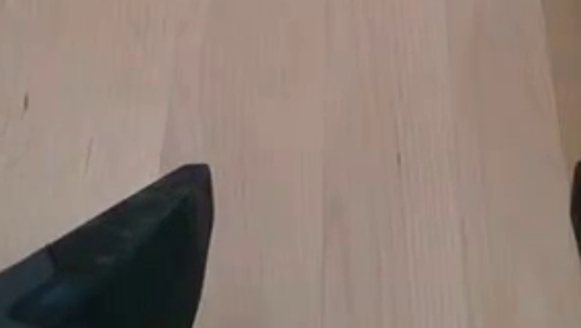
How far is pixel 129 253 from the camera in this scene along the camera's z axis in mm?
78

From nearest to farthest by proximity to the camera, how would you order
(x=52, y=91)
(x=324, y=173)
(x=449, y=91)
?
(x=52, y=91) → (x=324, y=173) → (x=449, y=91)

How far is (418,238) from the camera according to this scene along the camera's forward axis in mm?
193

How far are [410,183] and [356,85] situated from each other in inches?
1.33

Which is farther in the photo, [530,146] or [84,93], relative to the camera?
[530,146]

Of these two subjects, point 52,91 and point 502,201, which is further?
point 502,201

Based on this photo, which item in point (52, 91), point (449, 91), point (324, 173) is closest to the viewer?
point (52, 91)

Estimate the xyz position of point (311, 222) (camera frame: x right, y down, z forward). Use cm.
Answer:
(0.6, 1.5, 18.2)

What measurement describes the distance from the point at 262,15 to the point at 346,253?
73 millimetres

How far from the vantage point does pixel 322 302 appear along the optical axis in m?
0.175

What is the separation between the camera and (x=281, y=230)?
0.177m

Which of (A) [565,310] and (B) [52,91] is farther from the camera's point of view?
(A) [565,310]

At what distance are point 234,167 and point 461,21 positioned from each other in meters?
0.106

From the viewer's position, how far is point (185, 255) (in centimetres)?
9.5

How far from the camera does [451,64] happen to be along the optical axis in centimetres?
22.2

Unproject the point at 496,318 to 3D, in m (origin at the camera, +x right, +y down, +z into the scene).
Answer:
(0.060, 0.044, 0.195)

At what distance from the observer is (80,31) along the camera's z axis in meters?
0.172

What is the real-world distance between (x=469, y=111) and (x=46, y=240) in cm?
13.5

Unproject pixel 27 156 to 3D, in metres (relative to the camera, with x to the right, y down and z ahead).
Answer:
(-0.061, -0.002, 0.158)

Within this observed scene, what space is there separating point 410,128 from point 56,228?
106mm

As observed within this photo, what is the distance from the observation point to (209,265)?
0.547 ft

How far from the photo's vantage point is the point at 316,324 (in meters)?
0.173

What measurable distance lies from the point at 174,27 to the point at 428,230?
0.093 m
